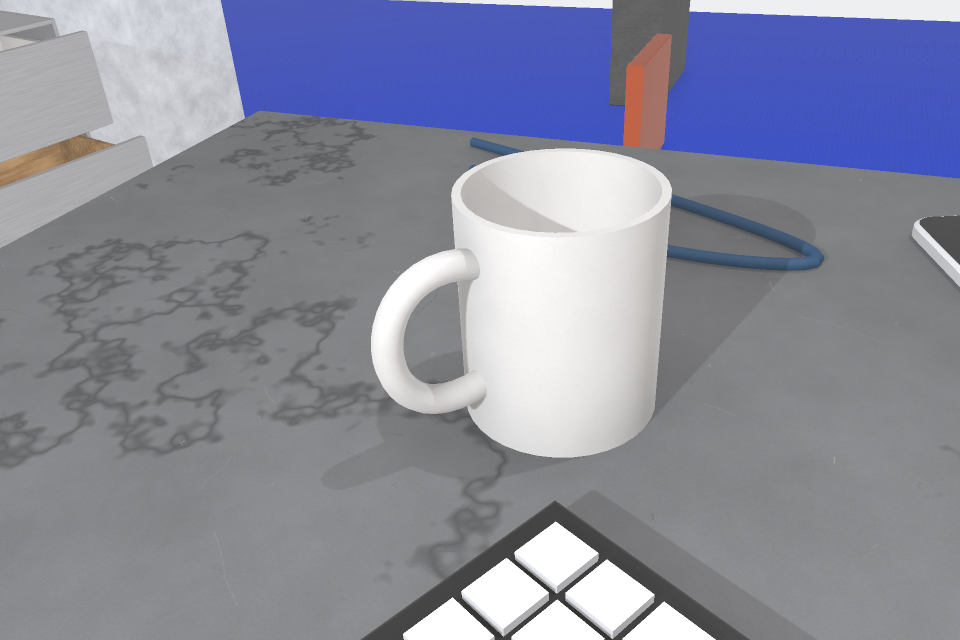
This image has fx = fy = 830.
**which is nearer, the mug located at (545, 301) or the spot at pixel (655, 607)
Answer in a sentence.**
The spot at pixel (655, 607) is the nearer one.

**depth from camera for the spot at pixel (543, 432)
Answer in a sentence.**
It's about 27.7 cm away.

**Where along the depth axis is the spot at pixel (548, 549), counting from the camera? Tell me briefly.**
22.6 cm or so.

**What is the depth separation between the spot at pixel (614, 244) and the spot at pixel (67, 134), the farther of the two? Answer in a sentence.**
It's 105.7 cm farther away.

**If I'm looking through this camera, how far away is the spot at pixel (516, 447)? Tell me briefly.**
Somewhere near 28.5 cm.

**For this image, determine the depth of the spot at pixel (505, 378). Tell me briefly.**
About 27.2 cm from the camera.

